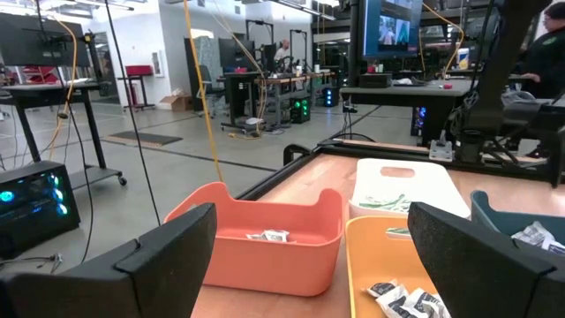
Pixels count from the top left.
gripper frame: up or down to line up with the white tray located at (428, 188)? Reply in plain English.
In gripper coordinates, pointing straight at the white tray located at (428, 188) requires the gripper to move down.
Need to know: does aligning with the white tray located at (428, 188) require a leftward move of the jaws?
Nope.
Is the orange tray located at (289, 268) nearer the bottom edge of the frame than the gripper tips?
Yep.
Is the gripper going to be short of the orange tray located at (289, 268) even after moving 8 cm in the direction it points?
Yep.
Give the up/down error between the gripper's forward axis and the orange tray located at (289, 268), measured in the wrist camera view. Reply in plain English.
Measured in the wrist cam image, the orange tray located at (289, 268)'s vertical distance from the end effector's aim line is 15.0 cm down.
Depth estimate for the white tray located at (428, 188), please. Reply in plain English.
The z-distance from the camera to the white tray located at (428, 188) is 44.0 cm.
